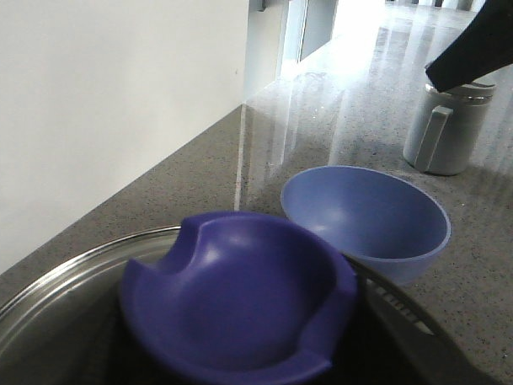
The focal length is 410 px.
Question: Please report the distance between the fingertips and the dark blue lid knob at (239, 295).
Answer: Around 1.1 cm to the dark blue lid knob at (239, 295).

